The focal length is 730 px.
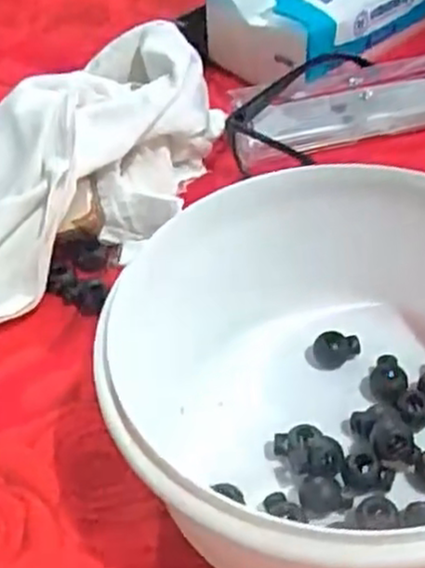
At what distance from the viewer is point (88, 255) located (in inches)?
14.78

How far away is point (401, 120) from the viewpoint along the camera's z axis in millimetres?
439

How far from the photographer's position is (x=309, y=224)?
31.2 cm

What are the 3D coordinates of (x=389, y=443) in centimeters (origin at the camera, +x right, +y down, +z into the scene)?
(6.6, 6.0, 26.7)

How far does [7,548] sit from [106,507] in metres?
0.037

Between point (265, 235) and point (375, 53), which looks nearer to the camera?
point (265, 235)

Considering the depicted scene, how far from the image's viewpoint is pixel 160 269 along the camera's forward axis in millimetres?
283

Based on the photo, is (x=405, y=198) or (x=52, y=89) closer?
(x=405, y=198)

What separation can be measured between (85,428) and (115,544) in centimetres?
5.5

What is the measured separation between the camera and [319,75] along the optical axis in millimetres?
459

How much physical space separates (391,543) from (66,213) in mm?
234

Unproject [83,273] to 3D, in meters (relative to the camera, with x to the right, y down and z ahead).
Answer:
(-0.063, -0.005, 0.364)

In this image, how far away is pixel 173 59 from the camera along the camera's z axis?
0.419 m

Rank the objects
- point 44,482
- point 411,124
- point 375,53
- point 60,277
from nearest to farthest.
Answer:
1. point 44,482
2. point 60,277
3. point 411,124
4. point 375,53

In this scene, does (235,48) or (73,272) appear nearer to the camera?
(73,272)

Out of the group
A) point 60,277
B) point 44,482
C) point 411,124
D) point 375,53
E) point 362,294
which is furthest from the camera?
point 375,53

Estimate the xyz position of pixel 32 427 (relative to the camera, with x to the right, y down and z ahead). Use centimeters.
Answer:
(-7.5, 6.0, 30.9)

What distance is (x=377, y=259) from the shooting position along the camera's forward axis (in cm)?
31.8

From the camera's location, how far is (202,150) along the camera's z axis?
421mm

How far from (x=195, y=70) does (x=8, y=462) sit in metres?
0.249

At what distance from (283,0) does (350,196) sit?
0.684ft

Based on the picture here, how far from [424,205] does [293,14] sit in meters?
0.209

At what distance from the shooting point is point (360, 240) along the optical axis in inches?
12.39
